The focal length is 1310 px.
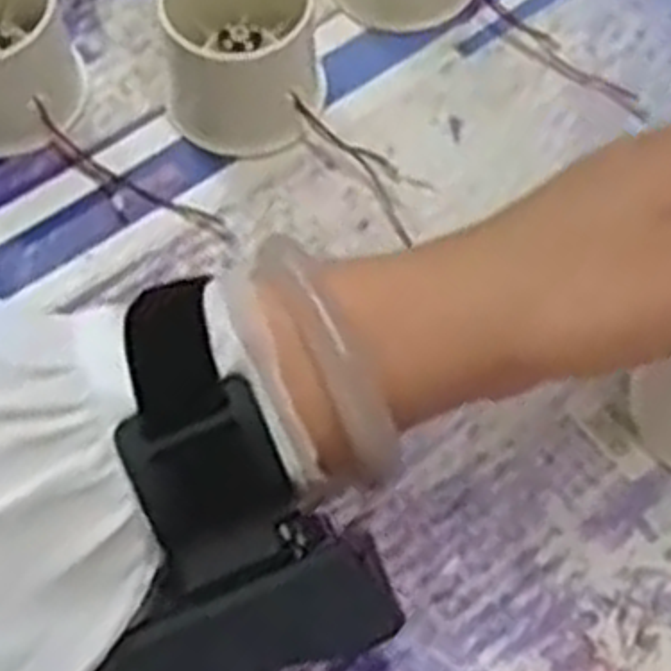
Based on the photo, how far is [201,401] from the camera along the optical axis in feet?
1.034

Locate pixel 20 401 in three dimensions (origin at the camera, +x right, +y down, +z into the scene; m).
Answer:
(-0.073, 0.015, 0.304)

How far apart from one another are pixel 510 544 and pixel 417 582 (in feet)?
0.101

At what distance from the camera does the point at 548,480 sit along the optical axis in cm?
40.8

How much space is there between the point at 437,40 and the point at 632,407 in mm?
156

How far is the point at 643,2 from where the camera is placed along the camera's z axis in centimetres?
48.3

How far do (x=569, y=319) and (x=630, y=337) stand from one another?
1.7 cm

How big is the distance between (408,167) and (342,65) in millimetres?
52

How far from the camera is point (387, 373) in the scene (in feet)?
1.039

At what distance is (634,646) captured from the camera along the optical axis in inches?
15.14

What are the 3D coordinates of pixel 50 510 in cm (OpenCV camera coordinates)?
(-6.6, 4.1, 30.7)

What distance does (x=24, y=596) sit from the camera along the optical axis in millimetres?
308

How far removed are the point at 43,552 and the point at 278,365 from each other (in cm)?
7.0

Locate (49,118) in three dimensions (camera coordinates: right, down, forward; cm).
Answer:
(-10.1, -7.6, 45.9)

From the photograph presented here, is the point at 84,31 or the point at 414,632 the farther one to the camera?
the point at 84,31

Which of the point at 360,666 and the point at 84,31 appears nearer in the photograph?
the point at 360,666

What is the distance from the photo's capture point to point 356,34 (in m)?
0.482

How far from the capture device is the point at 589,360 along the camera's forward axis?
315 millimetres

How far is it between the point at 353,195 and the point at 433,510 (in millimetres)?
115

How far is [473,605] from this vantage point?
391mm
